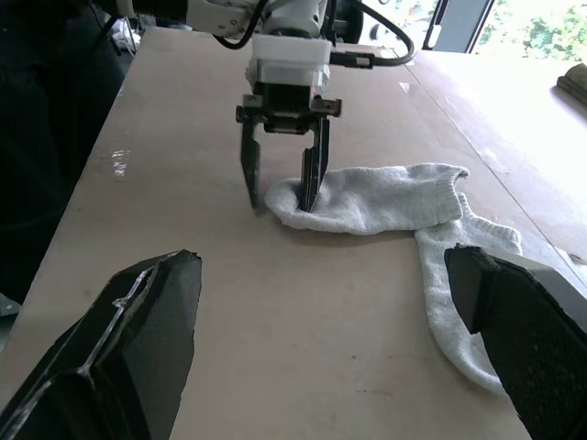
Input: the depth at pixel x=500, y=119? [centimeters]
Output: Around 48.5 cm.
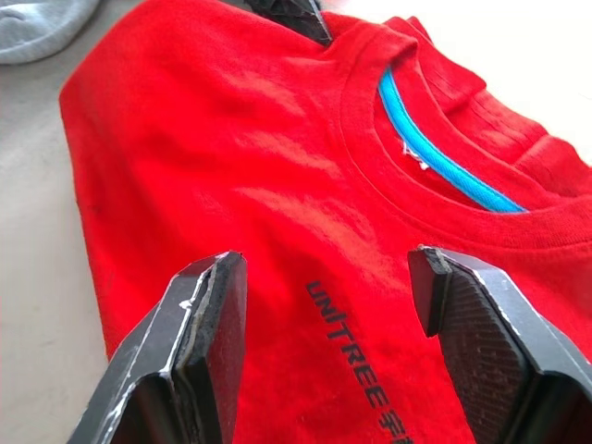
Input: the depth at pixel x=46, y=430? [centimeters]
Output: Around 11.4 cm.
